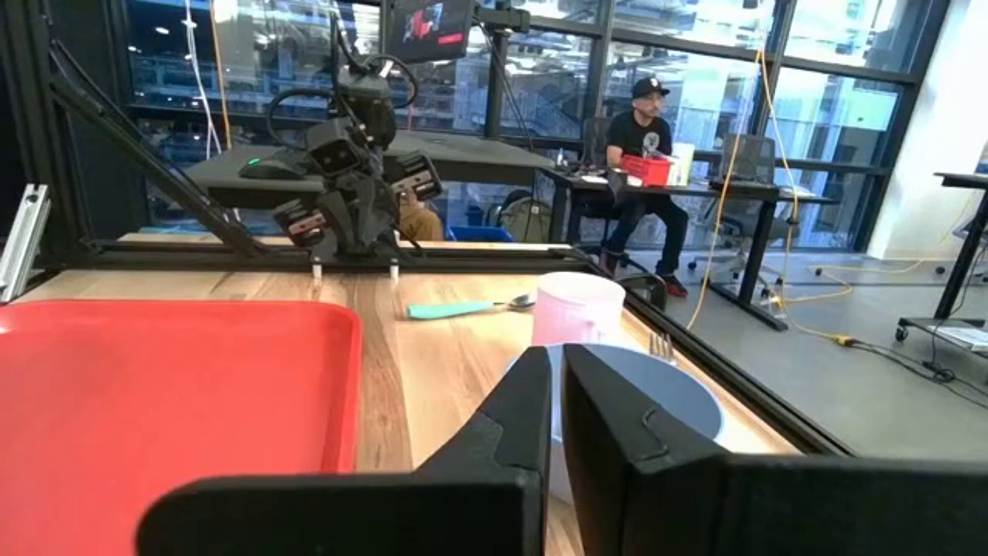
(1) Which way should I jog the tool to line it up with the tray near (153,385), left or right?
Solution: Left.
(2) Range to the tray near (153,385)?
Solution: Around 395 mm.
